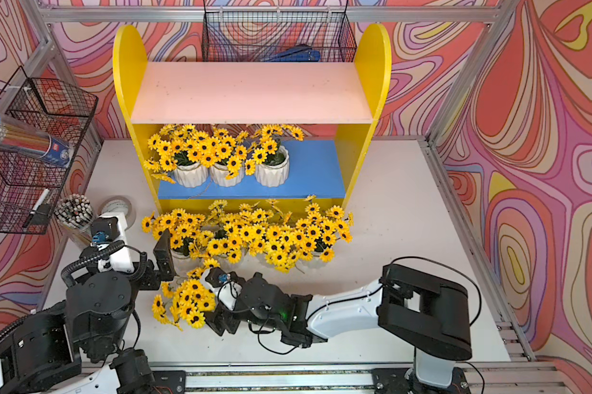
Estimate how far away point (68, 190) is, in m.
1.07
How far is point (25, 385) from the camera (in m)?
0.40
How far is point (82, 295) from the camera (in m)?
0.41
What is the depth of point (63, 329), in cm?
45.3
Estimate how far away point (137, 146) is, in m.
0.76
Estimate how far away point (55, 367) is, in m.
0.42
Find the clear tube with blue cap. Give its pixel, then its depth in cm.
(59, 151), 76.7 cm
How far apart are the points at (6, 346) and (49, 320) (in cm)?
5.5
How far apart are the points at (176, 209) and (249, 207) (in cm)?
18.8
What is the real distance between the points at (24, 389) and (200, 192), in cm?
56.3
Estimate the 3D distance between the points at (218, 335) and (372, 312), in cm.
37.2
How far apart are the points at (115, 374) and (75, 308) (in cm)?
31.2
